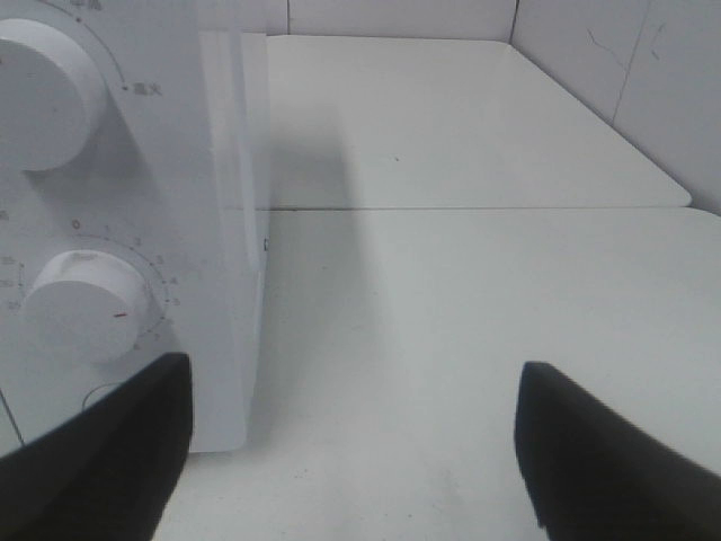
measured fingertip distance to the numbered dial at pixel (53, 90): 110 millimeters
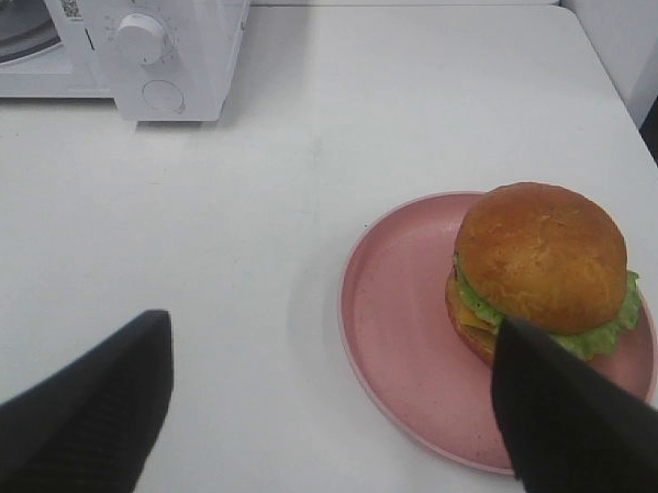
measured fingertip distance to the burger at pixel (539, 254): 222 millimeters
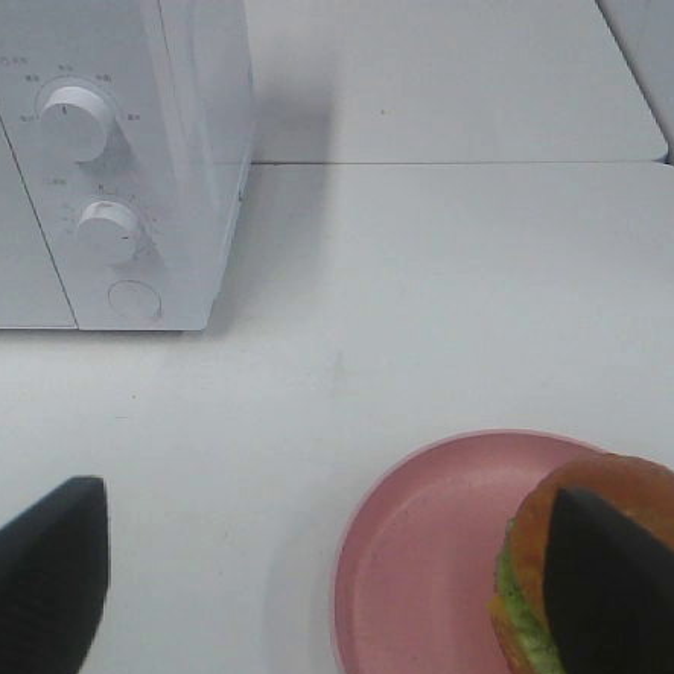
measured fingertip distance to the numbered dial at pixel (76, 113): 343 millimeters
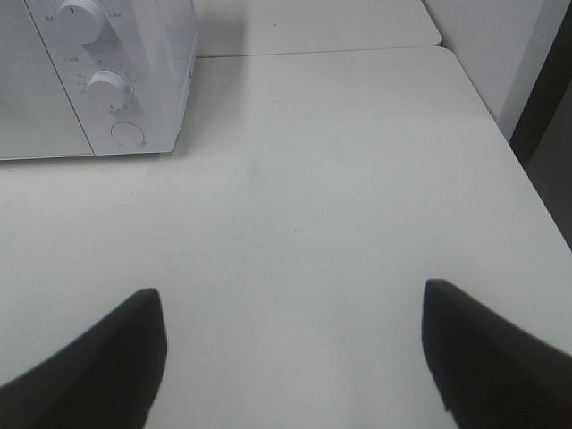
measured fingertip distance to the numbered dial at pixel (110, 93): 390 millimeters
